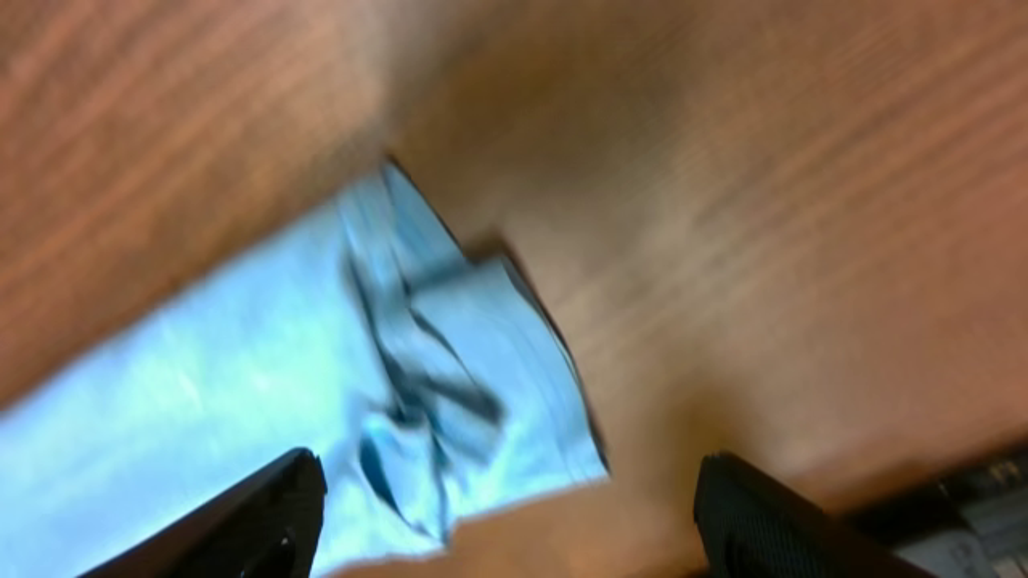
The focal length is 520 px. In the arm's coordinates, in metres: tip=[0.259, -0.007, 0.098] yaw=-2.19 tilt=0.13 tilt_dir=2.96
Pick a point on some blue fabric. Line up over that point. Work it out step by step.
Blue fabric: at (358, 347)
Spot straight below the gripper: (494, 230)
Gap right in the picture ≈ -0.055 m
Gap up in the picture ≈ -0.050 m
Picture right, in the arm's axes = (cos(yaw), sin(yaw)) = (cos(-2.19), sin(-2.19)) = (-0.580, -0.814)
Picture up, in the arm's axes = (-sin(yaw), cos(yaw)) = (0.814, -0.580)
Move = gap right · picture right + gap up · picture up = -0.055 · (-0.580, -0.814) + (-0.050) · (0.814, -0.580) = (-0.009, 0.074) m
Goal = tip + move = (0.259, -0.007) + (-0.009, 0.074) = (0.250, 0.067) m
Distance to move = √((-0.009)² + 0.074²) = 0.075 m
Lined up already (within 0.02 m)? 0.075 ≥ 0.02, so no
